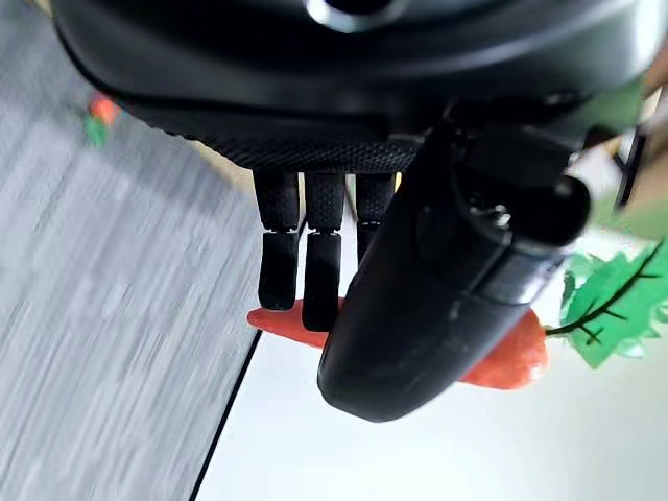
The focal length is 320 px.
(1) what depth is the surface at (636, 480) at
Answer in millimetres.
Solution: 1428 mm
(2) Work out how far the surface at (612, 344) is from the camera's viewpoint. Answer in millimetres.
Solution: 129 mm
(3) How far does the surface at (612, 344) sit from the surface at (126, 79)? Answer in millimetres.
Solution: 173 mm
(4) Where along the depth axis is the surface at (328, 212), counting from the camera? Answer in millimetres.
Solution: 132 mm
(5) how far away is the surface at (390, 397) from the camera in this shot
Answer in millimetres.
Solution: 84 mm
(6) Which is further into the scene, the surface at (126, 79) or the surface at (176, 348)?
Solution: the surface at (176, 348)
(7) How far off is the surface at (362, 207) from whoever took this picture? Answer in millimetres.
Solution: 136 mm
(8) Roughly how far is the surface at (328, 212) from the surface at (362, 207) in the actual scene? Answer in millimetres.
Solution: 16 mm
